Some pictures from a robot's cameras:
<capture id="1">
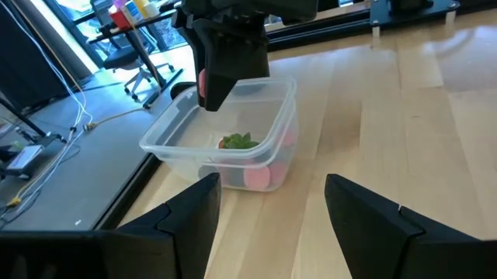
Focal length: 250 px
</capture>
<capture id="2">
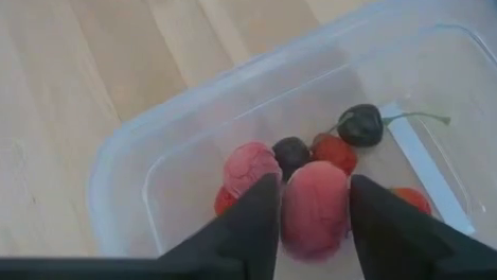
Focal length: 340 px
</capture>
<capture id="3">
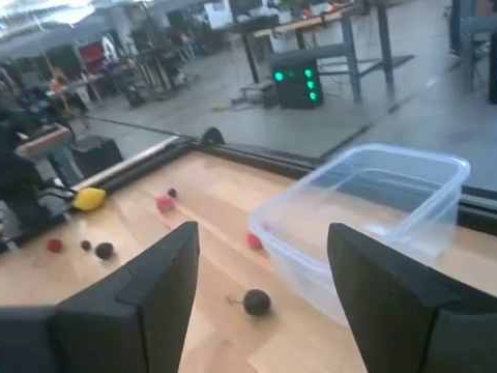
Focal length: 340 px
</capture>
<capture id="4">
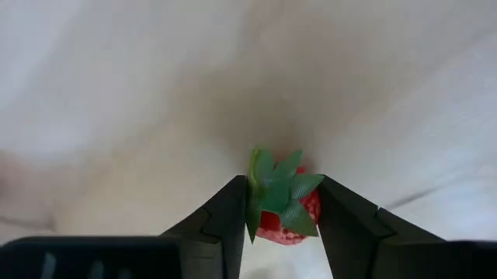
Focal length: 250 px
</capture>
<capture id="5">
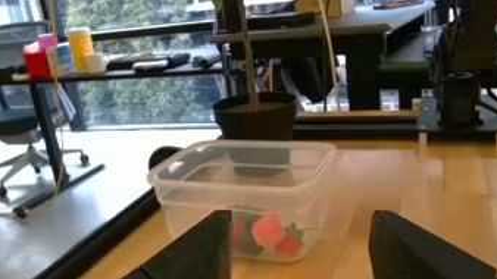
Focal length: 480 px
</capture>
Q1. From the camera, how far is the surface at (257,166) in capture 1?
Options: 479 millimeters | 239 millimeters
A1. 239 millimeters

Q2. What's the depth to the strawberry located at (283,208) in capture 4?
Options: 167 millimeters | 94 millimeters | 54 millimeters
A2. 94 millimeters

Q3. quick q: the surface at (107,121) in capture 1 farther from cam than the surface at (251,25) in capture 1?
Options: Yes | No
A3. Yes

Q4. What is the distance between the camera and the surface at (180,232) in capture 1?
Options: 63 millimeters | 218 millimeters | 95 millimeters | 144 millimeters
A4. 63 millimeters

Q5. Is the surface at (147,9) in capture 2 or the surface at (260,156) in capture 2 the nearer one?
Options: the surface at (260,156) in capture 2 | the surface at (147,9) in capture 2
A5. the surface at (260,156) in capture 2

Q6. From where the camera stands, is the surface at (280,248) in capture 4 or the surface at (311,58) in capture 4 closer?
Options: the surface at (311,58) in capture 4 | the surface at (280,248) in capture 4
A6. the surface at (311,58) in capture 4

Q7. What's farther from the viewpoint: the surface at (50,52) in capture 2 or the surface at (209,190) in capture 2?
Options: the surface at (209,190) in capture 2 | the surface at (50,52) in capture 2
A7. the surface at (50,52) in capture 2

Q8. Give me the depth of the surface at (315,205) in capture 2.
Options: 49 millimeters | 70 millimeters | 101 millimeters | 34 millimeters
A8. 101 millimeters

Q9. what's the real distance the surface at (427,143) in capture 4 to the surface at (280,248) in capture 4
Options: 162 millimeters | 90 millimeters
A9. 90 millimeters

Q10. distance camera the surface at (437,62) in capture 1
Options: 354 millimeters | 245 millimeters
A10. 354 millimeters

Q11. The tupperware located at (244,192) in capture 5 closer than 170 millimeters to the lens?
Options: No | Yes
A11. No

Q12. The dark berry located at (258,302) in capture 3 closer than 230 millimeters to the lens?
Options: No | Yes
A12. No

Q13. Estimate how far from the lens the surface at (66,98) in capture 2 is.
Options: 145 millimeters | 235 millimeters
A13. 235 millimeters

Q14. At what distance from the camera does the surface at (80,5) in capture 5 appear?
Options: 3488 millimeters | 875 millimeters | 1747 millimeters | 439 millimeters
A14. 3488 millimeters

